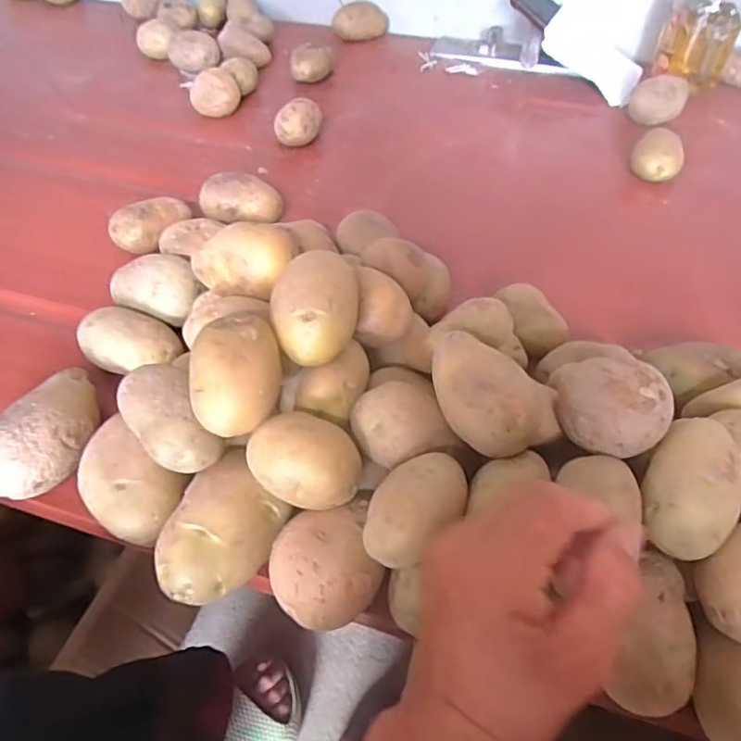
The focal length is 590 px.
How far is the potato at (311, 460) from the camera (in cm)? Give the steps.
Edge pixels: (246, 460), (362, 460)
Actual size ≈ 6.2 cm
Apparent size = 362 − 246 = 116 px
Depth = focal length × actual size ÷ apparent size = 590 × 6.2 ÷ 116 = 31.5 cm
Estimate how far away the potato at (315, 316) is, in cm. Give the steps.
Edge pixels: (313, 250), (313, 367)
Actual size ≈ 6.9 cm
Apparent size = 367 − 250 = 117 px
Depth = focal length × actual size ÷ apparent size = 590 × 6.9 ÷ 117 = 34.8 cm
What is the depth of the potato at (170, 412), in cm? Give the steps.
Edge pixels: (140, 367), (195, 473)
Actual size ≈ 7.0 cm
Apparent size = √((195 − 140)² + (473 − 367)²) = 119 px
Depth = focal length × actual size ÷ apparent size = 590 × 7.0 ÷ 119 = 34.7 cm
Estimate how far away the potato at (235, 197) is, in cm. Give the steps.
Edge pixels: (198, 198), (282, 199)
Actual size ≈ 7.9 cm
Apparent size = √((282 − 198)² + (199 − 198)²) = 84 px
Depth = focal length × actual size ÷ apparent size = 590 × 7.9 ÷ 84 = 55.5 cm
